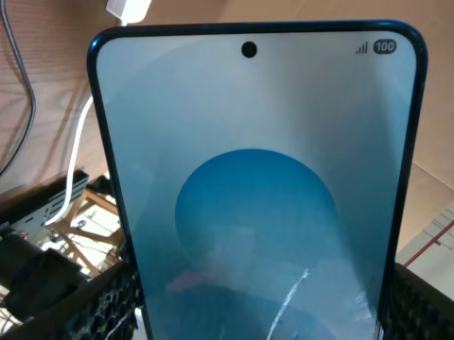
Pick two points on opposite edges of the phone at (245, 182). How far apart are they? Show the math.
Actual span ≈ 7.8 cm
Opposite edges: (114, 185), (407, 179)
Span in the image = √((407 − 114)² + (185 − 179)²) = 293 px
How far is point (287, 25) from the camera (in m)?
0.068
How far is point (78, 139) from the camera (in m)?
0.503
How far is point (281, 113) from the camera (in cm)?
7.4
